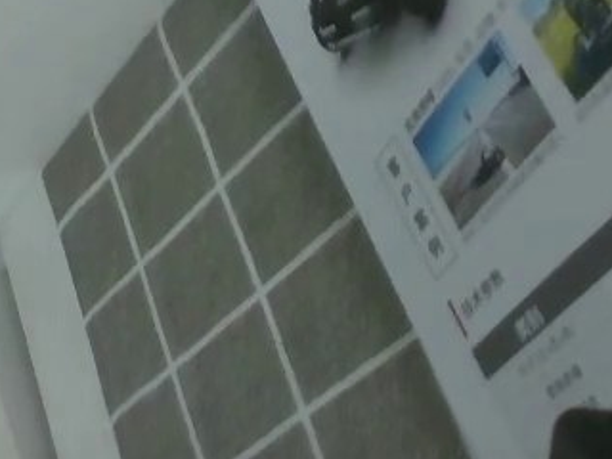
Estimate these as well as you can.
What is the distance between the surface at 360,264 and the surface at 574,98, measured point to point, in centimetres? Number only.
9.8
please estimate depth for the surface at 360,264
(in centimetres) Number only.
35.4
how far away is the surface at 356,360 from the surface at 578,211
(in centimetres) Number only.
9.7
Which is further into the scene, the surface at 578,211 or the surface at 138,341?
surface at 138,341
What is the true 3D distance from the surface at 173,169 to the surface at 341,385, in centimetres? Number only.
11.4
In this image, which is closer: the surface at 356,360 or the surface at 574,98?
surface at 574,98
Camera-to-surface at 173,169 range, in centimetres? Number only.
42.4
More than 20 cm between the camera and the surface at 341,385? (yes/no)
yes
